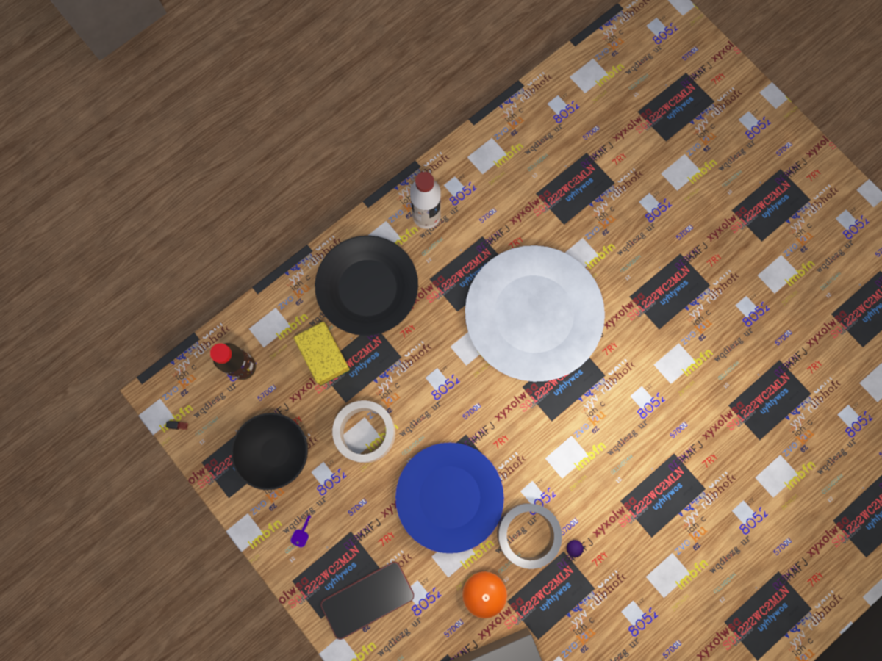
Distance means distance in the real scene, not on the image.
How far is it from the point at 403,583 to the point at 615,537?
0.358 meters

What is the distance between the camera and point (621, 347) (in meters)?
1.355

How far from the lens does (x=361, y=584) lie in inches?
50.00

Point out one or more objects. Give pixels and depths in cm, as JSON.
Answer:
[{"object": "plate", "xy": [449, 498], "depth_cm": 130.1}, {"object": "key", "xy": [300, 535], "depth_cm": 129.0}]

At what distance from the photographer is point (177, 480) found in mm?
2007

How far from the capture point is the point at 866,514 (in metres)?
1.299

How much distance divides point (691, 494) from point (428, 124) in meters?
1.319

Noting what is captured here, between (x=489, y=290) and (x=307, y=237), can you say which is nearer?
(x=489, y=290)

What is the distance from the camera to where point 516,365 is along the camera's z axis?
4.386ft

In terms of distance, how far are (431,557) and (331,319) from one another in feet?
1.423

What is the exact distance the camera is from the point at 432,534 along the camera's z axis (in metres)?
1.283

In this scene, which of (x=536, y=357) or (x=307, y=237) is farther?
(x=307, y=237)

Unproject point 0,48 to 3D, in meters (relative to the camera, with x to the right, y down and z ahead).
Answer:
(-1.268, -0.811, 2.248)

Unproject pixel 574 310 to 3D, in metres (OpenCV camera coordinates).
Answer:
(0.233, -0.035, 1.363)

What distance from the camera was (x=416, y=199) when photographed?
1.280 m

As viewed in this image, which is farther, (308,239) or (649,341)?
(308,239)

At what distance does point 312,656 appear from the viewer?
6.310 feet

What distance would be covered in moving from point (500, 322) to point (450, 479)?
11.10 inches
